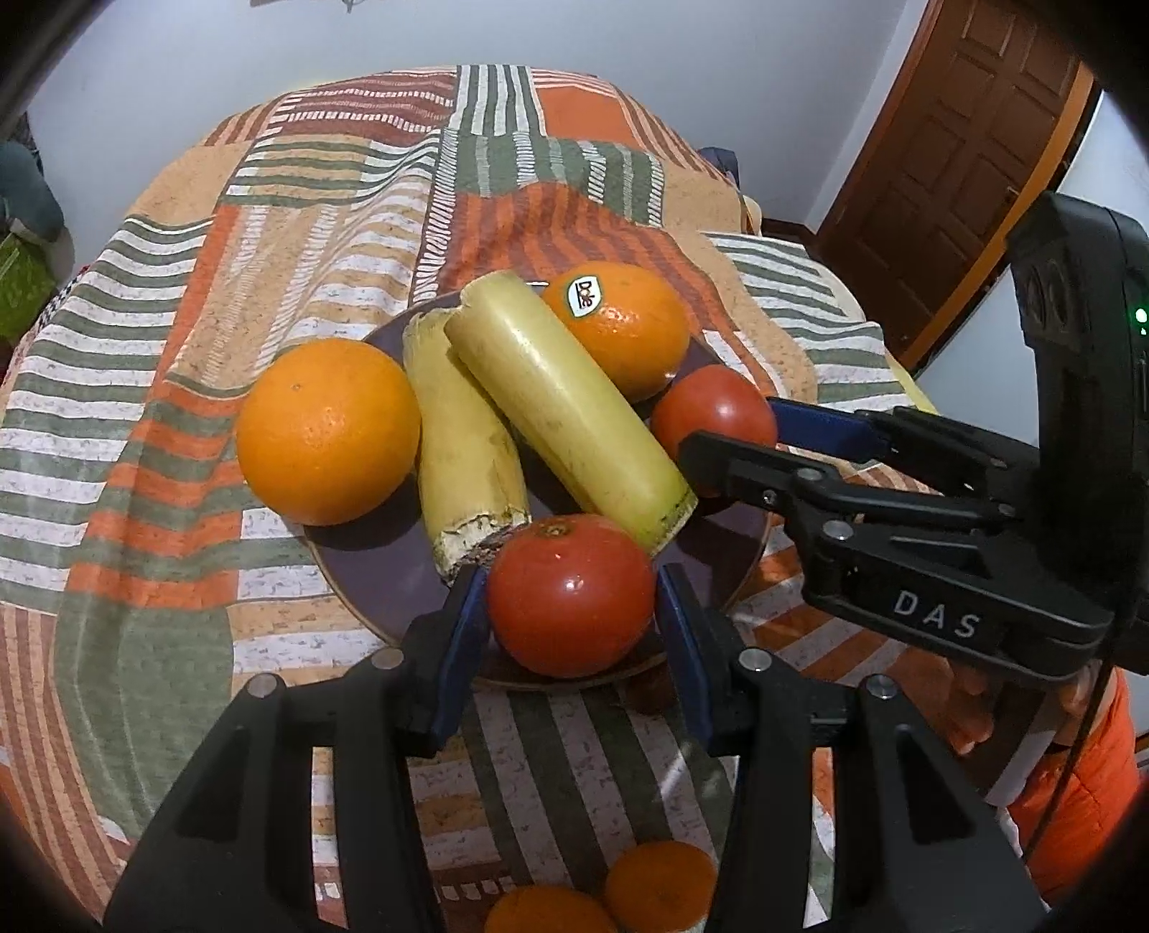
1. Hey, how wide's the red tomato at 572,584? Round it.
4 centimetres.
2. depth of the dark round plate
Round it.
14 centimetres.
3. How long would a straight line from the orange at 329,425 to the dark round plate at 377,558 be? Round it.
5 centimetres.
